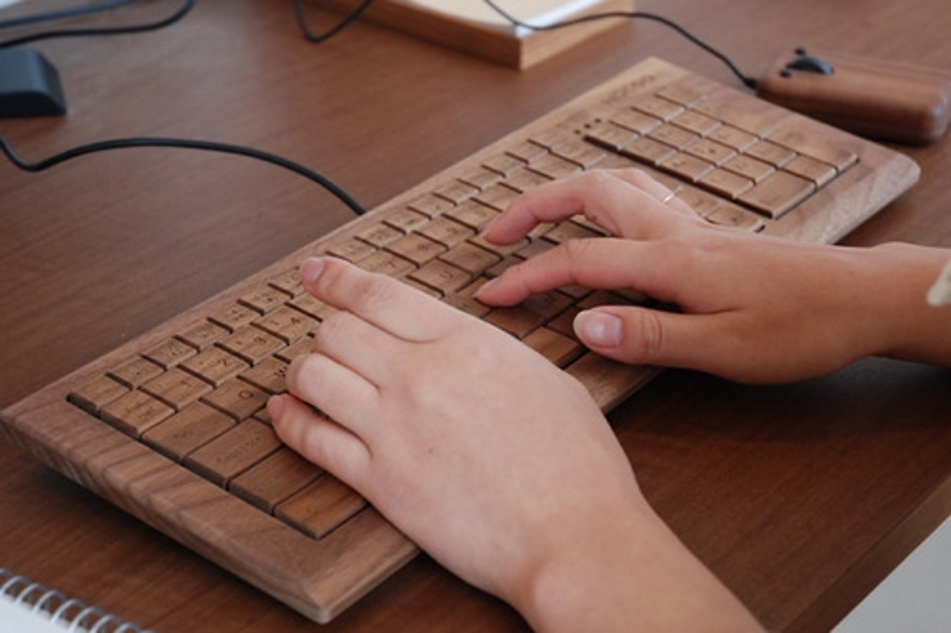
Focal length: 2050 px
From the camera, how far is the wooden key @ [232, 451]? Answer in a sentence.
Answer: It's 84.3 centimeters away.
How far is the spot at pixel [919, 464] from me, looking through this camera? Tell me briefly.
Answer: 88.6 centimeters, roughly.
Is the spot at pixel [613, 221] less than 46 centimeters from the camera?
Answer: no
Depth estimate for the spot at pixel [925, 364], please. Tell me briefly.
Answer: About 94.6 centimeters.
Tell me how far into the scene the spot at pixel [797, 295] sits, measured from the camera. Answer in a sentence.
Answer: The depth is 91.1 centimeters.
